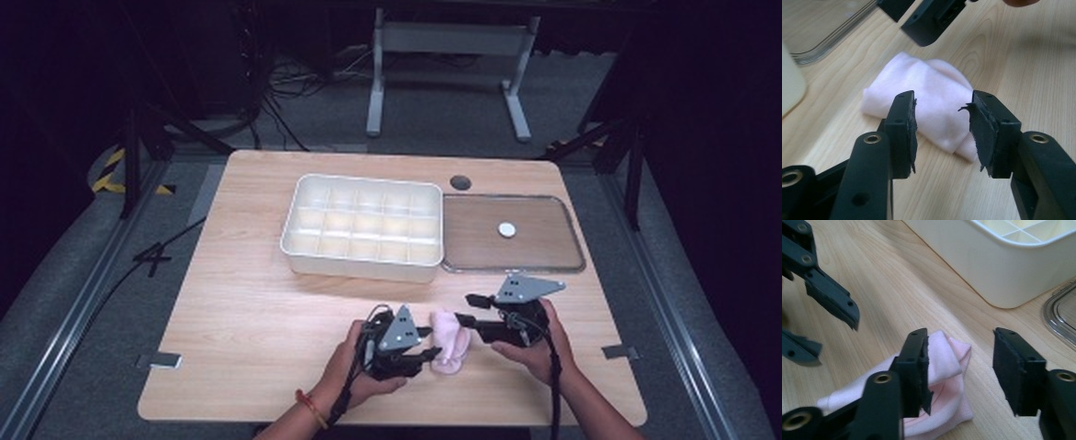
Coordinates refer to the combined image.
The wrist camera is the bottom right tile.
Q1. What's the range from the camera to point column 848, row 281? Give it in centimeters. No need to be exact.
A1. roughly 25 centimeters

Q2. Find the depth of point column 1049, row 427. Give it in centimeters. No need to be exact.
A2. roughly 6 centimeters

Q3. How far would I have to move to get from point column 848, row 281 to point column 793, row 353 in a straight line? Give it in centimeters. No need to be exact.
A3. roughly 16 centimeters

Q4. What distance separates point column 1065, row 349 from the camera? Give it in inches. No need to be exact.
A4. roughly 7 inches

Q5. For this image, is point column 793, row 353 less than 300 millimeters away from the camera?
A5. yes

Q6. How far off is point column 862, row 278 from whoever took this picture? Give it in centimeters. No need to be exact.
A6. roughly 25 centimeters

